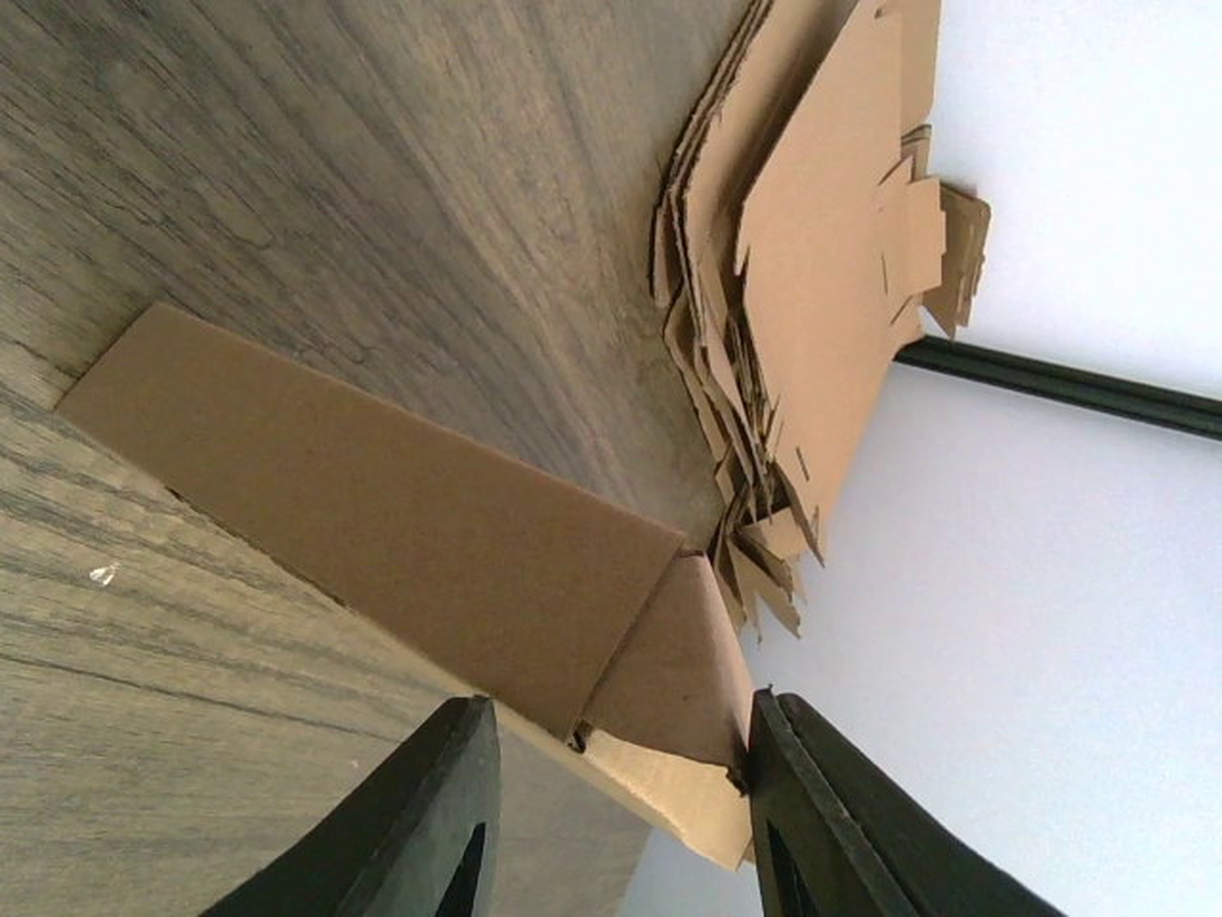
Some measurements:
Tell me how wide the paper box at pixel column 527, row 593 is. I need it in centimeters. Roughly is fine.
3
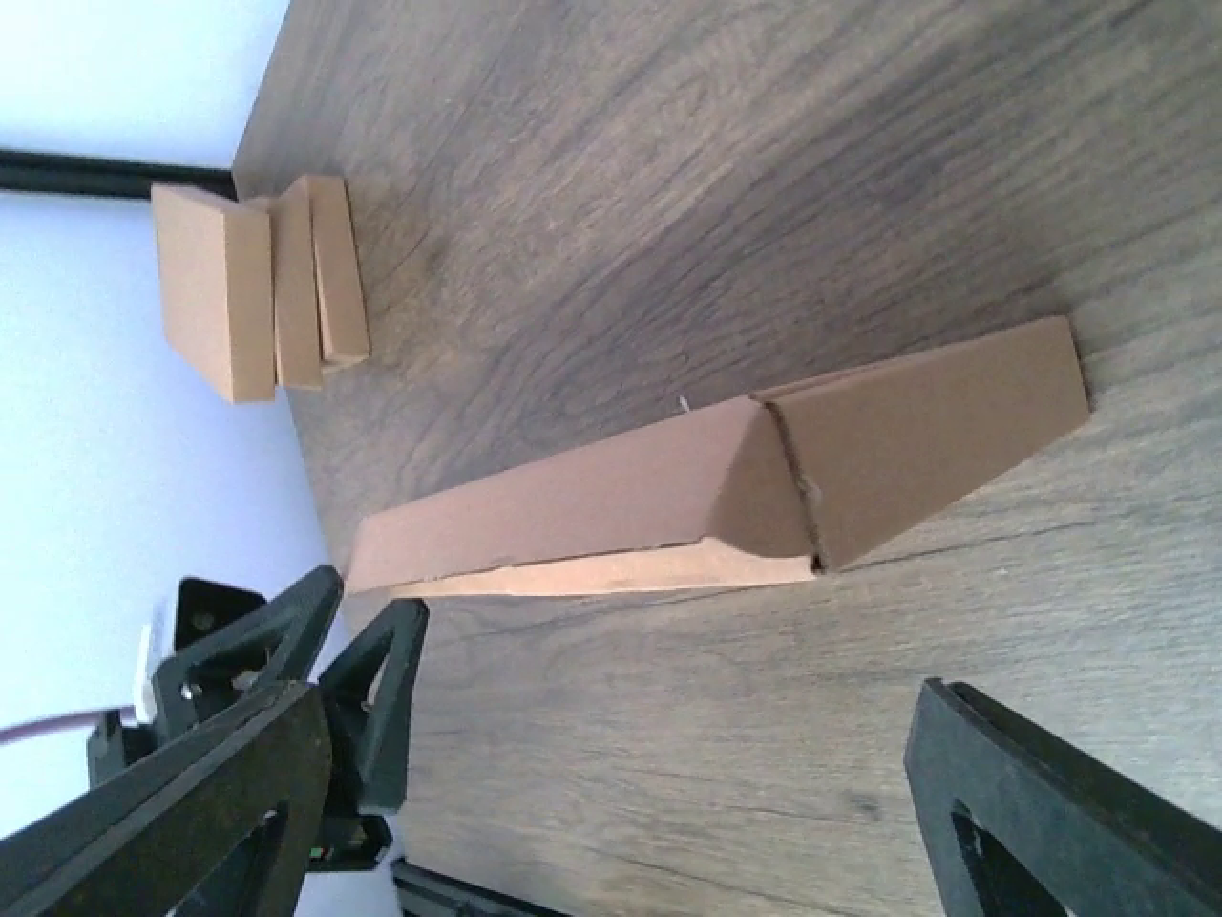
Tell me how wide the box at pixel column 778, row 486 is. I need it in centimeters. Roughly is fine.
3
